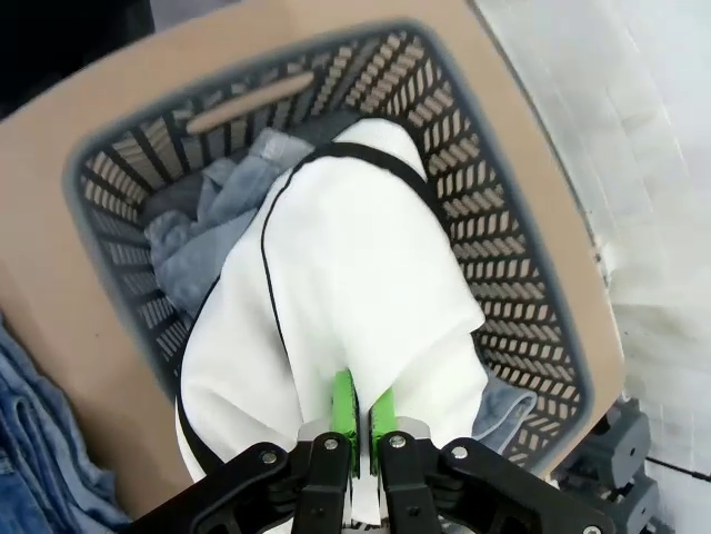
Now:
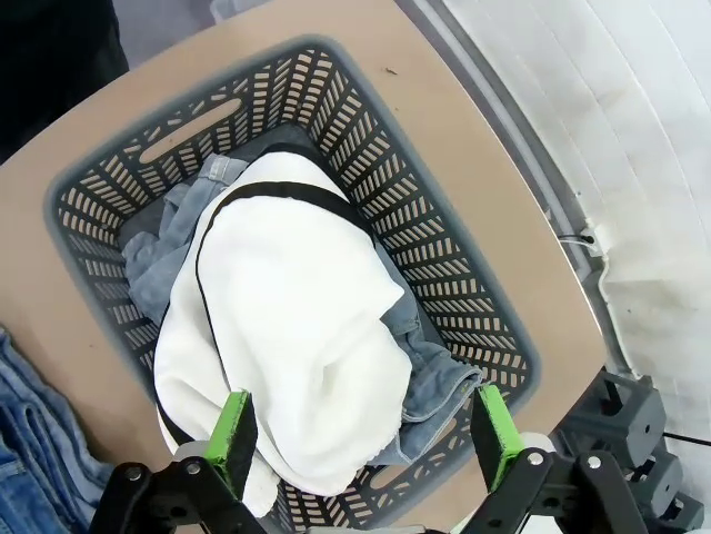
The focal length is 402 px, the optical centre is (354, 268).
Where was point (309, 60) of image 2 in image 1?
[397, 44]
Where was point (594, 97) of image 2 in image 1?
[619, 117]
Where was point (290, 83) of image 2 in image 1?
[367, 67]
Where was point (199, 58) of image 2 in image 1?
[252, 22]
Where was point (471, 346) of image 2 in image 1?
[517, 370]
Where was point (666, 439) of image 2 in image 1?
[645, 463]
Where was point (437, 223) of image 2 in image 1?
[517, 241]
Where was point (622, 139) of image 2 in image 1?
[641, 163]
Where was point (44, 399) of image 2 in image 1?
[38, 392]
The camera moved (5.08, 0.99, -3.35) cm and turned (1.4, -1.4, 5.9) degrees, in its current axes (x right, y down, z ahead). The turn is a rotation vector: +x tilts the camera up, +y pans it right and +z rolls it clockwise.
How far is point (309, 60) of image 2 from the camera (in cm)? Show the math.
In image 1: (397, 44)
Lens distortion: too large to triangulate
Estimated depth ≈ 26.5 cm
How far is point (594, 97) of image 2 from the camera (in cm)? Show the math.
In image 1: (619, 117)
Lens distortion: too large to triangulate
Estimated depth ≈ 115.4 cm
